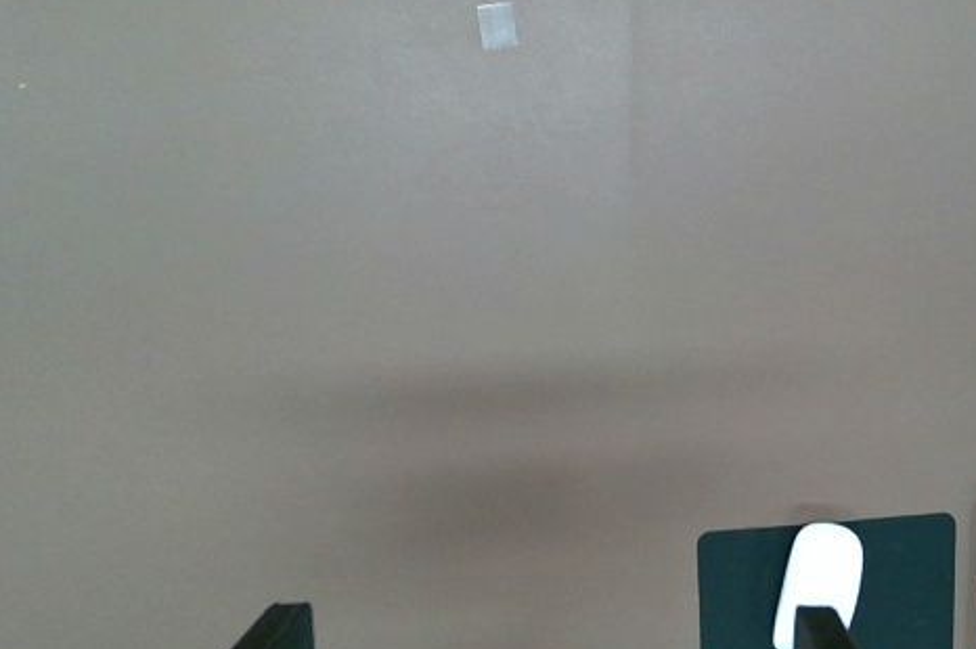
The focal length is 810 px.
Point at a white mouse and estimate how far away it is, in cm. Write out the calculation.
Pixel: (824, 570)
Opposite edges: (784, 583), (858, 599)
Apparent span = √((858 − 784)² + (599 − 583)²) = 76 px
Actual span ≈ 6.1 cm
Distance from the camera = focal length × actual span ÷ apparent span = 810 × 6.1 ÷ 76 = 65.0 cm
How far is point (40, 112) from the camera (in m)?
0.554
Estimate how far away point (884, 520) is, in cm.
64.0
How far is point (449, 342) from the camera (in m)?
0.597
